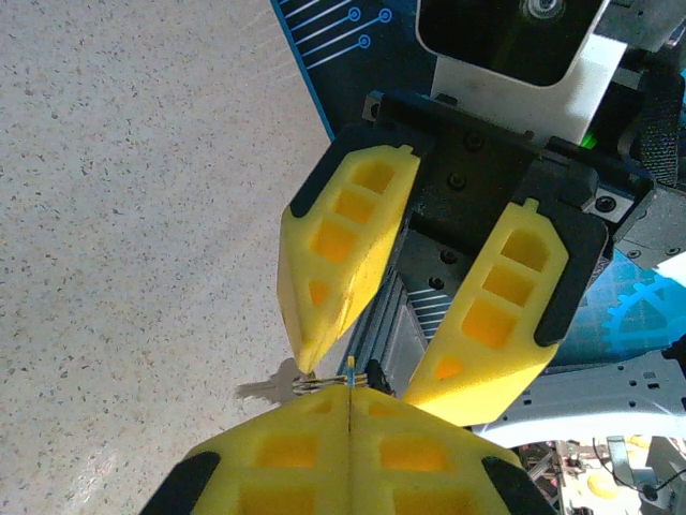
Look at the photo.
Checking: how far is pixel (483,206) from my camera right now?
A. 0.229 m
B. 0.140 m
B
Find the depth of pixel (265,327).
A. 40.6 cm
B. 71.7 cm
A
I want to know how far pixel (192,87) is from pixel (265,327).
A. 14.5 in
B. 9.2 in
B
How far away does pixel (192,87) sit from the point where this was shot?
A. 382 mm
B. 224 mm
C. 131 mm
A
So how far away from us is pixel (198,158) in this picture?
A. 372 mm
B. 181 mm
A
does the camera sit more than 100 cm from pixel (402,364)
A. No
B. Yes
A
